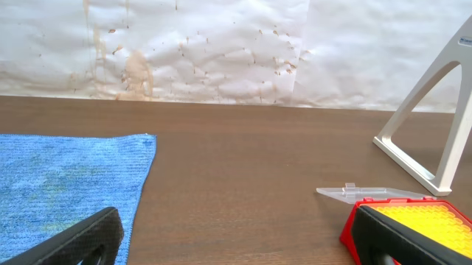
the tip box at (424, 216) depth from viewpoint = 263 mm.
the tip box at (424, 216) horizontal side vs hand = Right.
